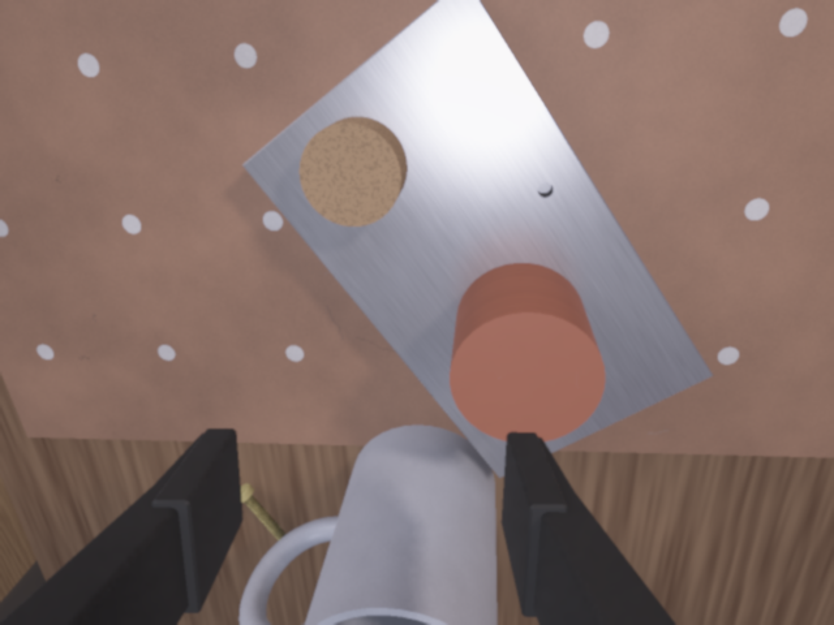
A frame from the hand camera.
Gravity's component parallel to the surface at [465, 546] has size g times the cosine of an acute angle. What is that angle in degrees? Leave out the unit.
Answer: 0
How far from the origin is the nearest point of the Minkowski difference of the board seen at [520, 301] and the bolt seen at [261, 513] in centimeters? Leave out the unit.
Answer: 11
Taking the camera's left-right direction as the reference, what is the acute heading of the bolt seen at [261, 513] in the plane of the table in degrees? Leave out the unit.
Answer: 58
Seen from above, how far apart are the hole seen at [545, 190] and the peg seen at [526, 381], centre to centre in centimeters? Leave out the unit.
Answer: 5
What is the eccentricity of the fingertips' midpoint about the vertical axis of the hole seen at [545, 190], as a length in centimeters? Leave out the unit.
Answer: 7
